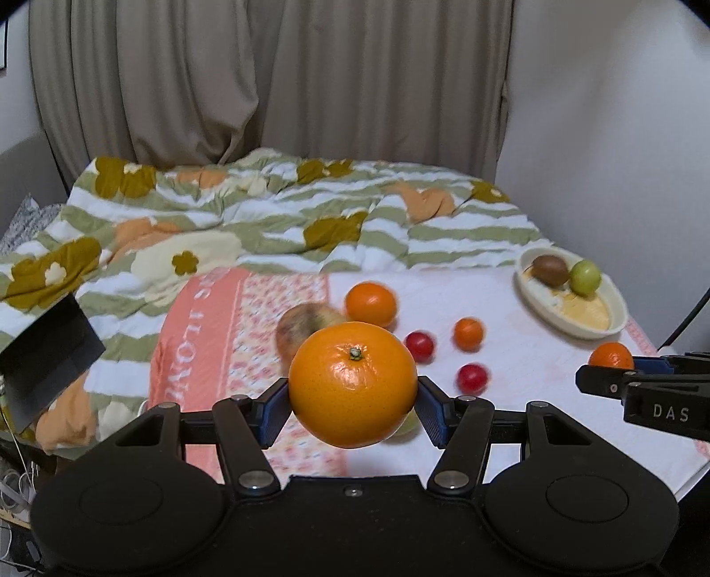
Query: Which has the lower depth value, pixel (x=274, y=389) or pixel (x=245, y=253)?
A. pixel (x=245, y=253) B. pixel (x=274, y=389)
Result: B.
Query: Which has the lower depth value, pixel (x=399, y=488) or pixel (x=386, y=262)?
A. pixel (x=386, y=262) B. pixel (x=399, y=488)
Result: B.
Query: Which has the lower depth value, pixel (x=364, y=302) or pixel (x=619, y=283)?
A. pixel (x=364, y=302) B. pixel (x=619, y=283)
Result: A.
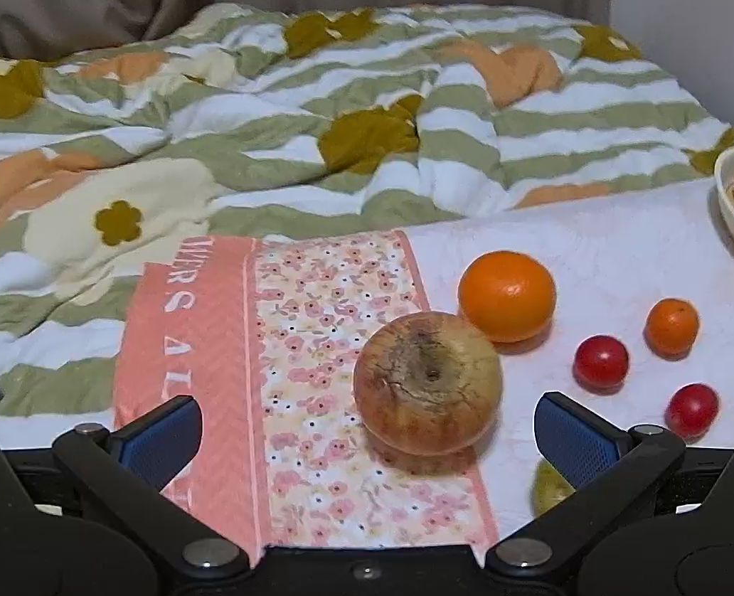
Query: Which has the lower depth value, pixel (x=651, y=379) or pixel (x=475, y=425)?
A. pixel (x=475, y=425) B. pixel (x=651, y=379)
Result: A.
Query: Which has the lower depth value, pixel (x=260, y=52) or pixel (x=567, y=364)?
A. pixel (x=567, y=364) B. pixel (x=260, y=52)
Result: A.
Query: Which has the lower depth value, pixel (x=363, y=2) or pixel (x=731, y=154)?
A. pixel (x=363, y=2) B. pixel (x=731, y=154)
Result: B.
